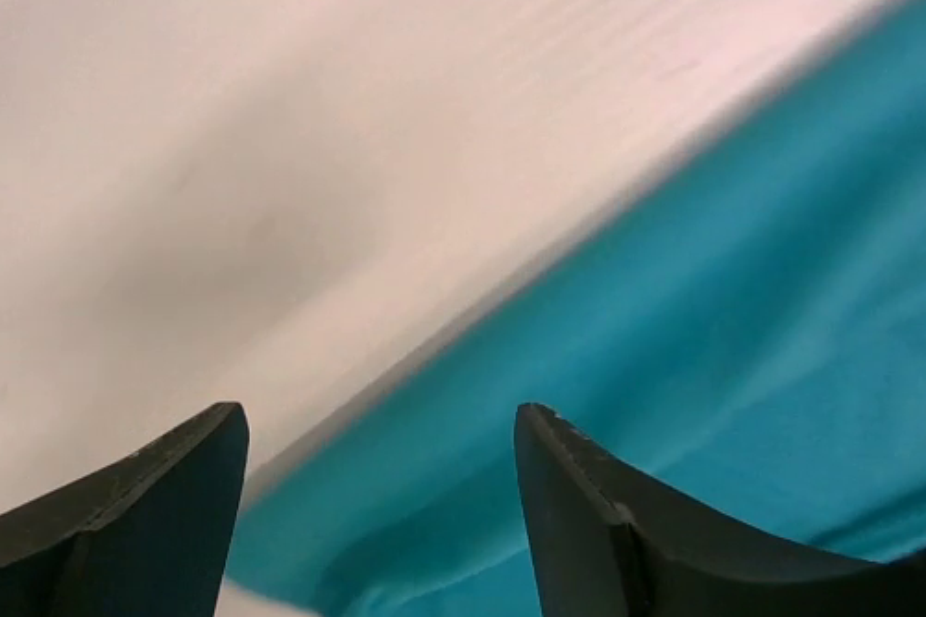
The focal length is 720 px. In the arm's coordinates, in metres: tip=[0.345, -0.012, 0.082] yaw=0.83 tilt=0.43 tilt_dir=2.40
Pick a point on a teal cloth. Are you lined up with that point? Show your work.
Teal cloth: at (777, 338)
Spot straight below the gripper: (384, 289)
Gap right in the image ≈ 0.121 m
Gap up in the image ≈ -0.017 m
Image right, in the arm's axes = (cos(yaw), sin(yaw)) = (cos(0.83), sin(0.83)) = (0.675, 0.738)
Image up, in the arm's axes = (-sin(yaw), cos(yaw)) = (-0.738, 0.675)
Move = gap right × image right + gap up × image up = 0.121 × (0.675, 0.738) + (-0.017) × (-0.738, 0.675) = (0.094, 0.078) m
New position = tip + move = (0.345, -0.012) + (0.094, 0.078) = (0.439, 0.066) m
Length of the move = √(0.094² + 0.078²) = 0.122 m
Lined up (within 0.02 m)? 0.122 ≥ 0.02, so no
